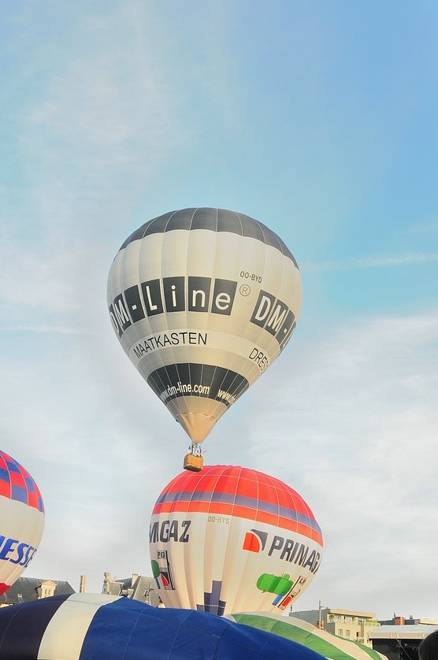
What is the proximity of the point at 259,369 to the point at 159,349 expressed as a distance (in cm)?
325

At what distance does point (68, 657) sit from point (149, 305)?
13.0 metres

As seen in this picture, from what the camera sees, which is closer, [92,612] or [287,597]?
[92,612]

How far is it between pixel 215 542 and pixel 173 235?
988 cm

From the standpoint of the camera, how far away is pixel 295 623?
58.2 feet

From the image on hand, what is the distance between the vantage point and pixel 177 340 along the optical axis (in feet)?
74.1

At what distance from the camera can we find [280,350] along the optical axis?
81.8ft

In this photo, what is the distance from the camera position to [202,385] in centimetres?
2299

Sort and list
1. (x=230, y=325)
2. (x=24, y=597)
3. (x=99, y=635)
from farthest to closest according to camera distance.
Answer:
1. (x=24, y=597)
2. (x=230, y=325)
3. (x=99, y=635)

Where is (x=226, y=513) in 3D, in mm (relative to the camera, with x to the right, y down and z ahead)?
(245, 5986, 25379)

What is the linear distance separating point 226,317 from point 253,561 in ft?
27.1

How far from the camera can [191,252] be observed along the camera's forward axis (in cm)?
2282

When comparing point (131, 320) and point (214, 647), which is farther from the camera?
point (131, 320)

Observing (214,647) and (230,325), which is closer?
(214,647)

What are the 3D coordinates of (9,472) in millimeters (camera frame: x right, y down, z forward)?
(-6598, 4500, 24638)

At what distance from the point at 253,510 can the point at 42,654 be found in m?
14.8

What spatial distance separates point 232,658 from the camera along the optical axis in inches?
453

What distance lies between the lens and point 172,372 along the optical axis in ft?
76.2

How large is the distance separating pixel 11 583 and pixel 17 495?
3.53 meters

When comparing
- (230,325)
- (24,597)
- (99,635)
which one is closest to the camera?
(99,635)

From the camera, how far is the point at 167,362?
23087mm

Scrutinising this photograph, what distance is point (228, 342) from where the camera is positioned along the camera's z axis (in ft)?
74.9

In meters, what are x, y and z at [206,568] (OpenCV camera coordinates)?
(-0.42, 7.76, 25.23)
